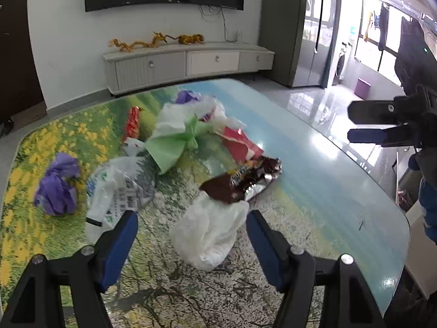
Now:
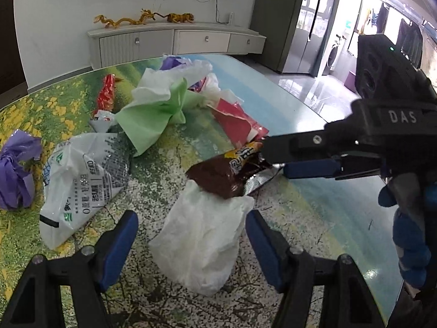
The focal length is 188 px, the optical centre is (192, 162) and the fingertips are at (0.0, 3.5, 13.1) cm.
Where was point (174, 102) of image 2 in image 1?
[188, 133]
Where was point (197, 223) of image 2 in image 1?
[203, 221]
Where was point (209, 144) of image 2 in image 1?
[217, 163]
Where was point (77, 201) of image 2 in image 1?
[116, 207]
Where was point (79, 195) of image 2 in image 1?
[117, 203]
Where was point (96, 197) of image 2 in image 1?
[131, 205]
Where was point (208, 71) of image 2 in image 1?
[214, 105]
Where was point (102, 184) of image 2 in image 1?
[135, 195]
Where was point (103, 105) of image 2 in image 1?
[130, 133]
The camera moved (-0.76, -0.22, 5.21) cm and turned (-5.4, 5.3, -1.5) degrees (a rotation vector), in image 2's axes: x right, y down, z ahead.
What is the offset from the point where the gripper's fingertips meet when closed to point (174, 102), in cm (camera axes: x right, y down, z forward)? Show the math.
Match in image 1: (188, 133)
Lens distortion: small
Without the rotation = (188, 133) rotated by (5.4, -5.3, 1.5) degrees = (171, 114)
Shift in y = 114 − 102 = 12 px
Pixels from centre = 114 − 162 = -48 px
Depth = (focal length × move down − pixels from centre × move ahead) ÷ shift = (188 × (-0.22) − (-48) × 5.21) ÷ 12 = (-41.36 − (-250.08)) ÷ 12 = 208.72 ÷ 12 = 17.4 cm
Right of the camera ≈ -1.8 cm
Down from the camera ≈ -5.8 cm
Offset = (right, down, depth) − fingertips = (-1.8, -5.8, 17.4) − (0.0, 3.5, 13.1) = (-1.8, -9.3, 4.3) cm
Between the fingers? no
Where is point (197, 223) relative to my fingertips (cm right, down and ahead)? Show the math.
Match in image 1: (203, 221)
Lens distortion: small
Without the rotation = (203, 221) rotated by (5.4, -5.3, 1.5) degrees = (184, 202)
Shift in y = 202 − 223 = -21 px
Pixels from centre = 202 − 162 = 40 px
Depth = (focal length × move down − pixels from centre × move ahead) ÷ shift = (188 × (-0.22) − 40 × 5.21) ÷ (-21) = (-41.36 − 208.4) ÷ (-21) = -249.76 ÷ (-21) = 11.9 cm
Right of the camera = (x − centre x) × depth ÷ focal length = (197 − 192) × 11.9 ÷ 188 = 0.3 cm
Down from the camera = (y − centre y) × depth ÷ focal length = (223 − 162) × 11.9 ÷ 188 = 3.9 cm
Offset = (right, down, depth) − fingertips = (0.3, 3.9, 11.9) − (0.0, 3.5, 13.1) = (0.3, 0.4, -1.2) cm
Between the fingers? yes
